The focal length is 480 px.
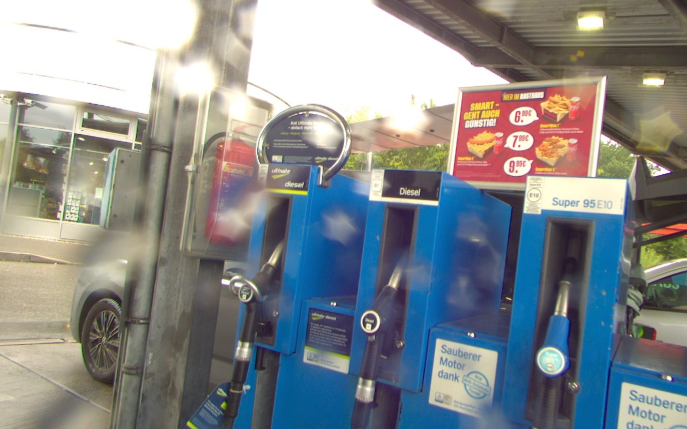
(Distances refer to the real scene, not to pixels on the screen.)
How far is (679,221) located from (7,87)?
1563 cm

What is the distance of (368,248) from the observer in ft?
5.25

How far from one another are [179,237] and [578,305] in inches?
70.6

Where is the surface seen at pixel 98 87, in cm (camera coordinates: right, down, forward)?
(-655, -327, 1339)

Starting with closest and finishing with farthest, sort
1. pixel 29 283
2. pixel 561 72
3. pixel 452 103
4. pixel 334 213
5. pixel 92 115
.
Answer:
pixel 561 72 < pixel 452 103 < pixel 334 213 < pixel 29 283 < pixel 92 115

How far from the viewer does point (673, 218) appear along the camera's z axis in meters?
1.95

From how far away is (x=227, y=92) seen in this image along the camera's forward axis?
198cm

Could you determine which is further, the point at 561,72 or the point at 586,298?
the point at 586,298

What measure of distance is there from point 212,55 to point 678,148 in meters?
15.3

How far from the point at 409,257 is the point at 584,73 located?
0.99m

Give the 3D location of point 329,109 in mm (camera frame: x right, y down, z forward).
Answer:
(-40, -302, 1444)

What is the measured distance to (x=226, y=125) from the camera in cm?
197

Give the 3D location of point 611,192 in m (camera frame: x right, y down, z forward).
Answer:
(0.62, -0.05, 1.07)

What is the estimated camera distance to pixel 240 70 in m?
2.01

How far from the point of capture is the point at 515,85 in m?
1.37

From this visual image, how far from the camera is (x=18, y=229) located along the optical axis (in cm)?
1351

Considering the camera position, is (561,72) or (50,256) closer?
(561,72)

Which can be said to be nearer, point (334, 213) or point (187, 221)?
point (334, 213)

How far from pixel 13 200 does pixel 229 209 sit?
1494cm

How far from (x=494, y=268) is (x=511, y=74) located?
609 millimetres

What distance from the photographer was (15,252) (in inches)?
397

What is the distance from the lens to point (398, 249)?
1777 mm

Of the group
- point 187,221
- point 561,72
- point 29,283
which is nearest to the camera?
point 561,72
